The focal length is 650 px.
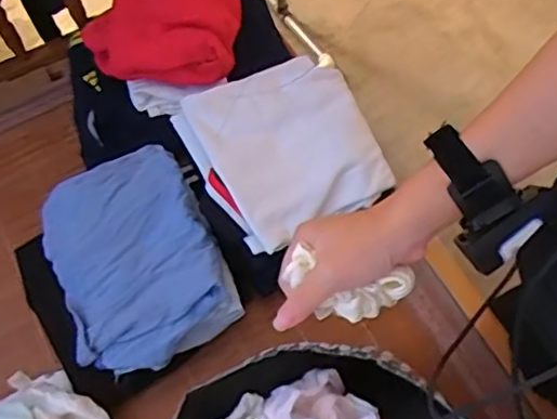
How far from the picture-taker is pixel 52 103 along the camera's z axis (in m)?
0.995

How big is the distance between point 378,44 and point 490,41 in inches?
10.16

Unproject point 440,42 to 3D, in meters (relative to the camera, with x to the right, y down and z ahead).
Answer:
(0.380, -0.391, 1.497)

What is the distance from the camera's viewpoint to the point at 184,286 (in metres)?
0.751

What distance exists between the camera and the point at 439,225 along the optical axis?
436mm

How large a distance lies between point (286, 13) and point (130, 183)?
2.744 feet

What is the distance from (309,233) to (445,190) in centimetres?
9.7

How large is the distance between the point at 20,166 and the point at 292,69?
42.9cm

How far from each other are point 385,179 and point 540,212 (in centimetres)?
35.4

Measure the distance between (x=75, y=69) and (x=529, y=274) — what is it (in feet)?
2.423

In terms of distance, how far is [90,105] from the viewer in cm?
92.5

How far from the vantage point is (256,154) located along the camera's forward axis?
2.529 ft

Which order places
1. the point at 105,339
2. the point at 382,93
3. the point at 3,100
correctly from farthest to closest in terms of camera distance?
the point at 382,93
the point at 3,100
the point at 105,339

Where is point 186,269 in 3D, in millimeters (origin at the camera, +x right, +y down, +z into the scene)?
(-107, 68, 762)

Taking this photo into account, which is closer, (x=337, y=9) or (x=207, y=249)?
(x=207, y=249)

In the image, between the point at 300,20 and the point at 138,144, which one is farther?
the point at 300,20

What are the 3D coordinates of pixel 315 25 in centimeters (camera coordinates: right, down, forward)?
(8.8, -43.7, 151.5)

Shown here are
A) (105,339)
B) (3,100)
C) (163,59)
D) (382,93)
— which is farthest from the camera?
(382,93)

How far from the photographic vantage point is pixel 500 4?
5.014 feet

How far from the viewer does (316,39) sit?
1.519 m

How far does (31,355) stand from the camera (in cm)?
83.5

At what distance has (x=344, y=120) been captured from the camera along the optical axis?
0.798 m

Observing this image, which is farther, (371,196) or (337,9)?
(337,9)
